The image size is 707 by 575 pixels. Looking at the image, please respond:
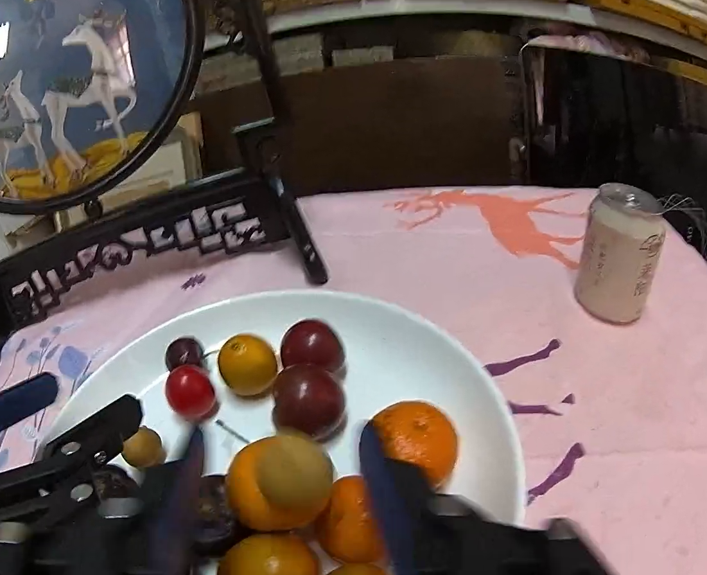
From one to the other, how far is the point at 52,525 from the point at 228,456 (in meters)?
0.134

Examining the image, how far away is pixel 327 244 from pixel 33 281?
320 millimetres

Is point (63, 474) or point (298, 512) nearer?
point (63, 474)

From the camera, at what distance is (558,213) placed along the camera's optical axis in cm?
40.2

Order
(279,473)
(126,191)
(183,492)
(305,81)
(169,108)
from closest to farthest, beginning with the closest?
1. (183,492)
2. (279,473)
3. (169,108)
4. (305,81)
5. (126,191)

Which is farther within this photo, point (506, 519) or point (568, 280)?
point (568, 280)

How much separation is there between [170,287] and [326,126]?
0.752m

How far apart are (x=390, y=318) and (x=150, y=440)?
15.4 cm

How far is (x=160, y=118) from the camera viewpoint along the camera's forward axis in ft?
0.983

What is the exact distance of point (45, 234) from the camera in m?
1.124

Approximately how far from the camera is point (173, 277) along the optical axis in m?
0.377

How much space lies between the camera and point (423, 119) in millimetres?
927

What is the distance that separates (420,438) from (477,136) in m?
0.933

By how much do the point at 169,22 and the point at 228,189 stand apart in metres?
0.173

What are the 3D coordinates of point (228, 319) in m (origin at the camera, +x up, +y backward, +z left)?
(-0.021, -0.257, 0.084)

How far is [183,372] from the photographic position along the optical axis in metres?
0.205

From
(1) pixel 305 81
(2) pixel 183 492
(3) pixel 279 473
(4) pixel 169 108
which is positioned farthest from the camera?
(1) pixel 305 81

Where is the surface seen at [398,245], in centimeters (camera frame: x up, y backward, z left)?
(4.0, -37.4, -4.3)

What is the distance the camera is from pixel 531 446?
0.599ft

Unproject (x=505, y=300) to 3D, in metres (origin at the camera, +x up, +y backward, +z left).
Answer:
(-0.007, -0.288, -0.117)

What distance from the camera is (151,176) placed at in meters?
1.032

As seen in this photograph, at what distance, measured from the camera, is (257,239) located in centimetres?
38.9

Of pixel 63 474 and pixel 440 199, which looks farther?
pixel 440 199
